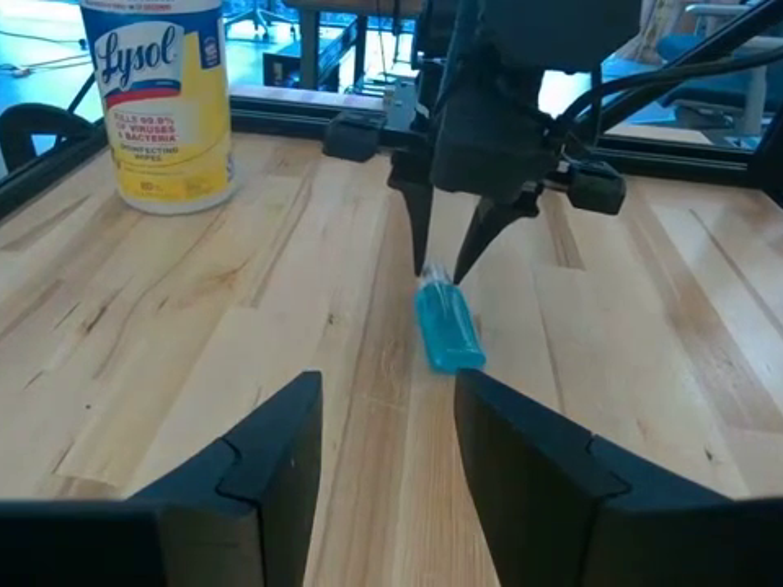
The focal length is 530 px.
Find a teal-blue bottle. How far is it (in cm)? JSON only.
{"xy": [442, 310], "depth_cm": 34.5}
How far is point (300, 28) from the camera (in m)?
1.78
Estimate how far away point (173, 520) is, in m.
0.04
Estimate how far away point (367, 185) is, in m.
0.53
